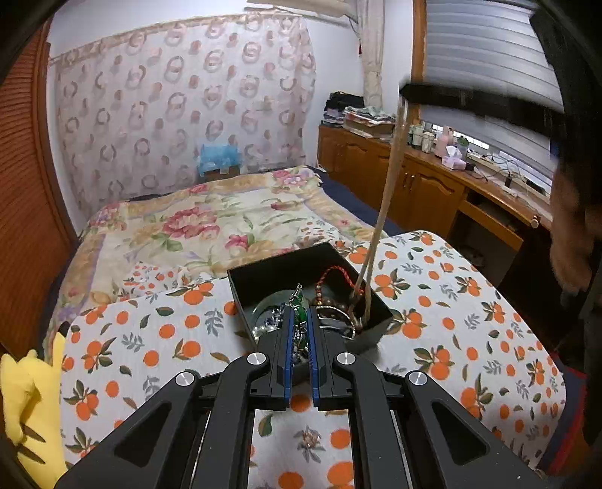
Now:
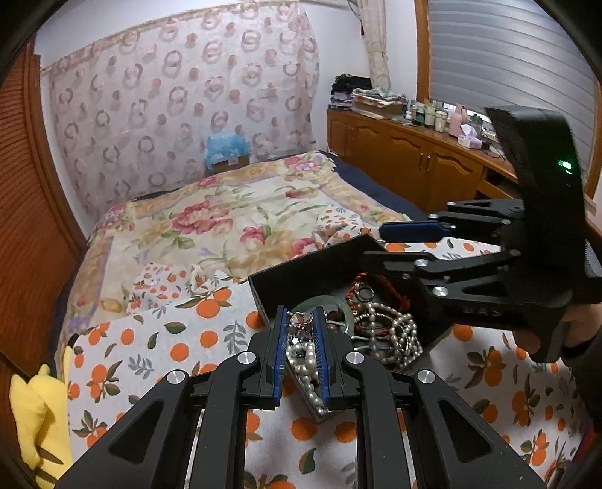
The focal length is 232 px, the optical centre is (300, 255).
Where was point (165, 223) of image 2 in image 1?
[156, 225]
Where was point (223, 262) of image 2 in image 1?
[208, 265]
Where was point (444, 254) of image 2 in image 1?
[403, 264]
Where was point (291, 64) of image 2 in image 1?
[288, 79]
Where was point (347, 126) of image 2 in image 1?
[337, 142]
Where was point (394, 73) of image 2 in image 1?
[386, 93]
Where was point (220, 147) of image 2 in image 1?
[213, 155]
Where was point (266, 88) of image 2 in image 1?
[261, 101]
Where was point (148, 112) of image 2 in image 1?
[146, 115]
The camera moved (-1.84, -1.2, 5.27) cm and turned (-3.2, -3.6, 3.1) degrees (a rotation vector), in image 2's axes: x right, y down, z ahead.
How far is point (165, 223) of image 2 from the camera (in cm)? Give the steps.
Match in image 1: (156, 225)
Lens distortion: too large to triangulate
Depth by eye ≈ 91.4 cm
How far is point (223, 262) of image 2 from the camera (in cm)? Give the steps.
Match in image 1: (208, 265)
Lens distortion: small
Without the rotation = (208, 265) rotated by (3.2, 3.6, -3.1) degrees = (225, 256)
Shift in y = 256 − 262 = -6 px, too small to triangulate
Depth by eye ≈ 69.1 cm
